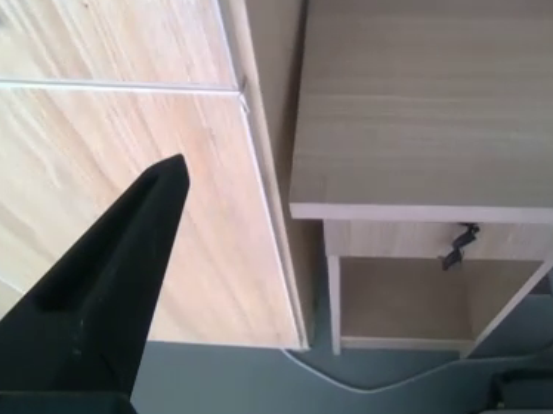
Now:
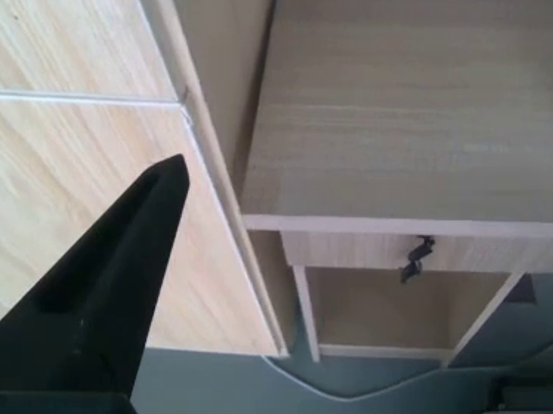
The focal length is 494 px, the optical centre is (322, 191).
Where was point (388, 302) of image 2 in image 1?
[408, 294]
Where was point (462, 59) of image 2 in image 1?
[498, 49]
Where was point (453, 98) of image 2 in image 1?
[492, 87]
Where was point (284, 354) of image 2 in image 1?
[305, 346]
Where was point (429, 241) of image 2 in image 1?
[473, 229]
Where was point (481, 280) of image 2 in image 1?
[504, 271]
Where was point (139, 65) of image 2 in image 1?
[204, 53]
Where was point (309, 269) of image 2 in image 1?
[344, 260]
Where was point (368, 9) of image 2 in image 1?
[402, 0]
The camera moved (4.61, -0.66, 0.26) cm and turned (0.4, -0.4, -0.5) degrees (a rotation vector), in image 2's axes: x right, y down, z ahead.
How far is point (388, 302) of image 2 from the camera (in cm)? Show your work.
In image 1: (408, 294)
Lens distortion: small
With the camera's turn undone = (408, 294) rotated by (-0.4, 0.4, 0.5) degrees = (411, 298)
Parallax in x = 411 − 388 = 23 px
Pixels from centre = 411 − 322 = 89 px
Depth = (focal length × move right − pixels from centre × move ahead) ÷ parallax = (494 × 4.61 − 89 × 0.26) ÷ 23 = (2277.34 − 23.14) ÷ 23 = 2254.2 ÷ 23 = 98.0 cm
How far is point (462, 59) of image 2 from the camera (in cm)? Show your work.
In image 1: (498, 49)
Lens distortion: small
With the camera's turn undone = (498, 49) rotated by (-0.4, 0.4, 0.5) degrees = (503, 54)
Parallax in x = 503 − 462 = 41 px
Pixels from centre = 503 − 322 = 181 px
Depth = (focal length × move right − pixels from centre × move ahead) ÷ parallax = (494 × 4.61 − 181 × 0.26) ÷ 41 = (2277.34 − 47.06) ÷ 41 = 2230.28 ÷ 41 = 54.4 cm
